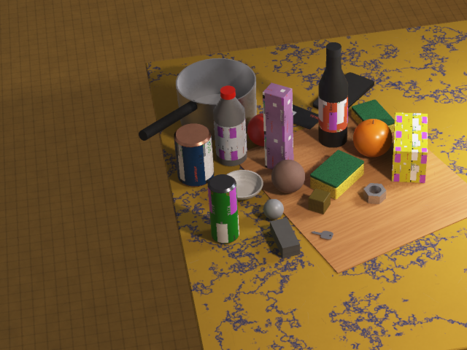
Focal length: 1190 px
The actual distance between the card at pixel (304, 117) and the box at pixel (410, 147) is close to thirty centimetres.
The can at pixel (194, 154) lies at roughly two hundred thirty-three centimetres from the camera.
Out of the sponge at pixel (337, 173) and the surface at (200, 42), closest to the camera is the sponge at pixel (337, 173).
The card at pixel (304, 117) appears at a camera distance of two hundred fifty-four centimetres.
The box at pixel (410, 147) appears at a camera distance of two hundred thirty-two centimetres.
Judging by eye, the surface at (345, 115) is two hundred forty-two centimetres from the camera.
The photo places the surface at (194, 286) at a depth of two hundred seventeen centimetres.
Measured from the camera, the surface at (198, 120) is two hundred forty-eight centimetres away.
